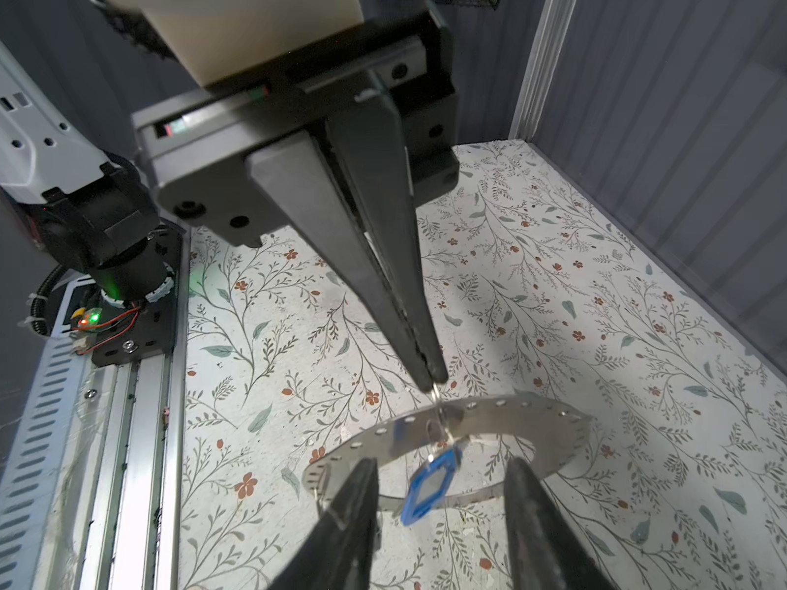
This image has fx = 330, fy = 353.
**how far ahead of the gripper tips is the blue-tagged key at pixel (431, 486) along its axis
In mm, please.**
14 mm

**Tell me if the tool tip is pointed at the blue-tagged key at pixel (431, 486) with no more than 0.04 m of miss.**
Yes

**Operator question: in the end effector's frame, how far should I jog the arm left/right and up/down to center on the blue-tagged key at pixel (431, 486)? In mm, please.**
Left by 3 mm, then down by 24 mm

